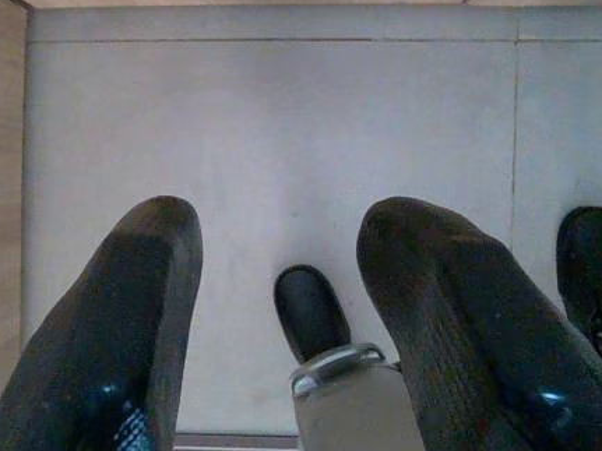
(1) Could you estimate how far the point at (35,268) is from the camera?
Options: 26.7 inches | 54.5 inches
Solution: 26.7 inches
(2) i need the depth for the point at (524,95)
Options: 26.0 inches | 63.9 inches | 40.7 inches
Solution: 26.0 inches
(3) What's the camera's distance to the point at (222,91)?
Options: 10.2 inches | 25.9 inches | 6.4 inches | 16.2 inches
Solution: 25.9 inches
